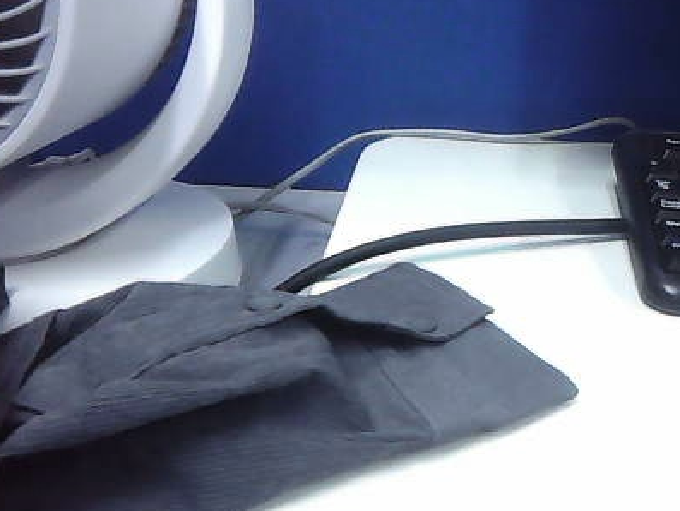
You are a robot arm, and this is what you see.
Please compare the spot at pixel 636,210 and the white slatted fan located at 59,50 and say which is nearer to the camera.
The white slatted fan located at 59,50
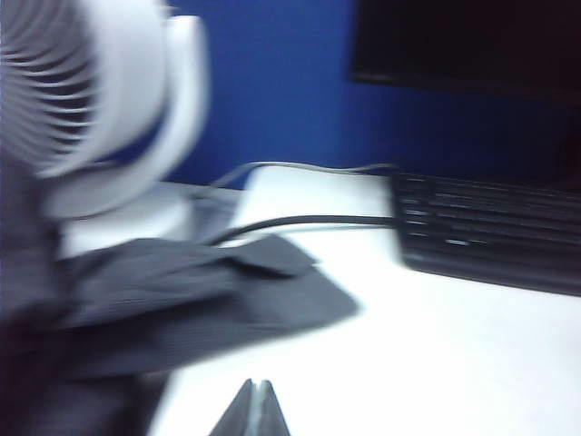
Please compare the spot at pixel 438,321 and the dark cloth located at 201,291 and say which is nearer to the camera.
The dark cloth located at 201,291
